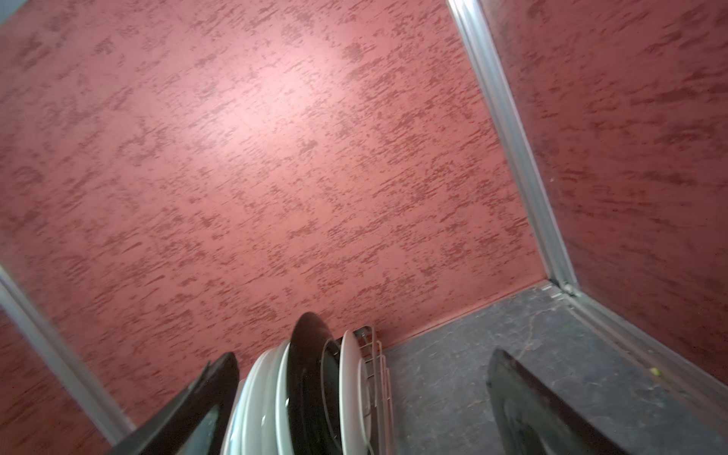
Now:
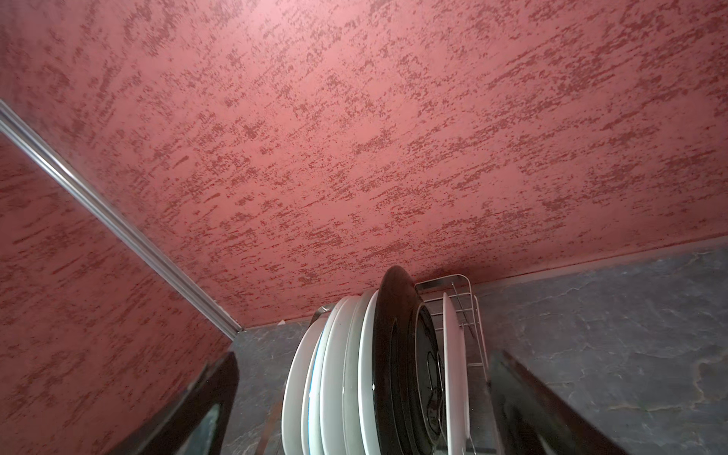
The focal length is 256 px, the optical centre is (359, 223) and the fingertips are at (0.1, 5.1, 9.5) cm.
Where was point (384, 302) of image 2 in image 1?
[298, 338]
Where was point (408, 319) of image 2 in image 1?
[317, 351]
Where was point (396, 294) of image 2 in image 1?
[308, 332]
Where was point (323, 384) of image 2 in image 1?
[246, 425]
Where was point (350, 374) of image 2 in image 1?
[269, 403]
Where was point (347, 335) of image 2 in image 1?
[267, 376]
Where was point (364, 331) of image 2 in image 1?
[282, 365]
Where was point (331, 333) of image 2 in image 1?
[253, 382]
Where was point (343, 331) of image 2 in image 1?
[264, 376]
